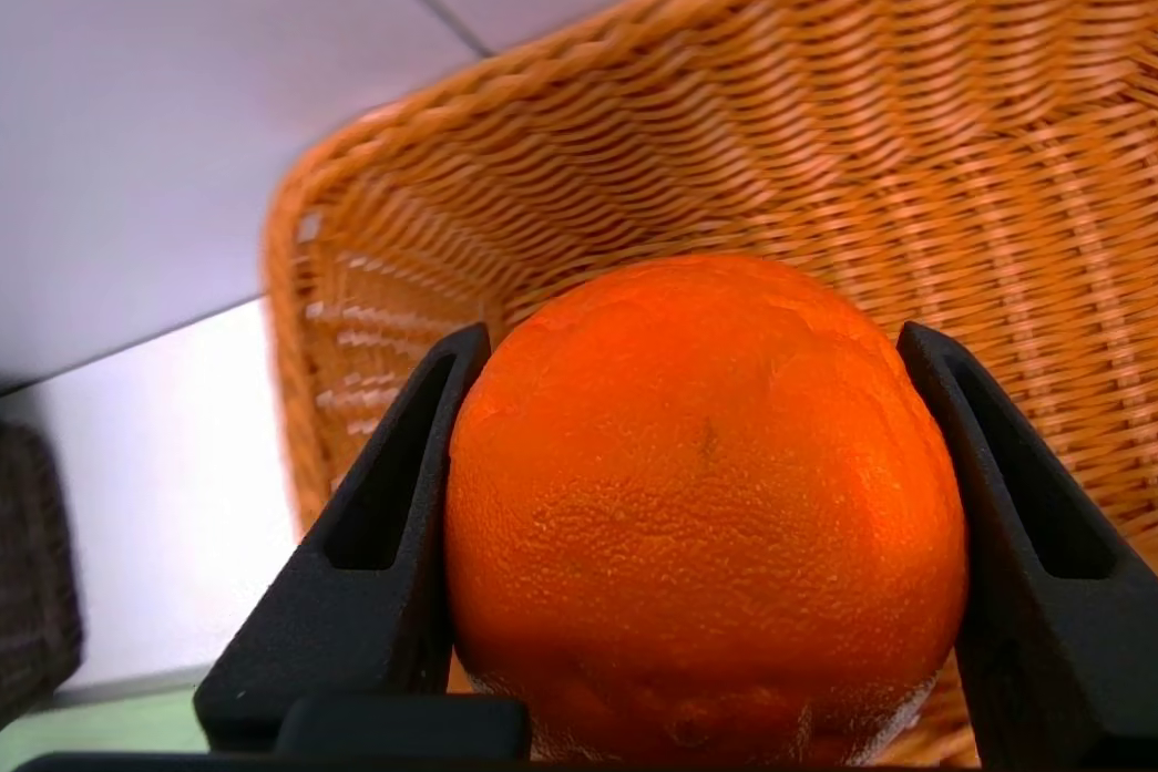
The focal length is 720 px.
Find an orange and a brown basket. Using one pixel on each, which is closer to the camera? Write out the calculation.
Orange: at (706, 522), depth ≈ 7.3 cm
Brown basket: at (1022, 151), depth ≈ 23.2 cm
Depths: 7.3 < 23.2
Closer to the camera: orange
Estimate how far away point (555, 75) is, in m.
0.198
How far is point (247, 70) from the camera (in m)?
0.184
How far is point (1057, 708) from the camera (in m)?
0.068
